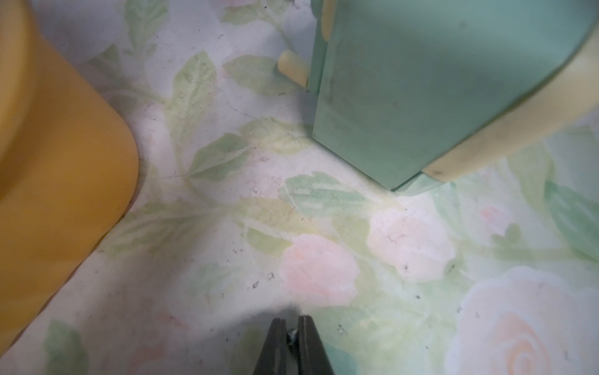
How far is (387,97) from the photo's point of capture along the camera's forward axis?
2.62 inches

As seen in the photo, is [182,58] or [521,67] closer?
[521,67]

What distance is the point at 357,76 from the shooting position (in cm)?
6.7

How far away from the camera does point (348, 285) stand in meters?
0.104

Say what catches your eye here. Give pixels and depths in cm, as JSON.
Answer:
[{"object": "pale green case", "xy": [421, 82], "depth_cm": 5.6}, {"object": "box wall", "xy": [65, 163], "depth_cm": 7.6}]

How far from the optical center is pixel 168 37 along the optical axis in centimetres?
13.4

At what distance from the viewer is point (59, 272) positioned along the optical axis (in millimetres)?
93

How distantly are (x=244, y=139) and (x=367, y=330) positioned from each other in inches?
4.39

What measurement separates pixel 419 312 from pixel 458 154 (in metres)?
0.075

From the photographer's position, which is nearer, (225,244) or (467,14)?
(467,14)

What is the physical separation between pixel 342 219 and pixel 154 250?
0.318 ft

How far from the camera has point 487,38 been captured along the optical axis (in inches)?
1.72

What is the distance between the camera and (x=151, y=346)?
0.097 metres

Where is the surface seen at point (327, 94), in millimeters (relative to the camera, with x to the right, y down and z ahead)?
(13, -37, 81)

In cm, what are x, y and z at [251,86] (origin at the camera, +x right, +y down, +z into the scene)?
(-2.5, -6.4, 12.7)

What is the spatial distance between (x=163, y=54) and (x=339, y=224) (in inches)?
5.69

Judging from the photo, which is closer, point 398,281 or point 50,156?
point 50,156

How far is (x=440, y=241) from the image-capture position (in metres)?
0.110
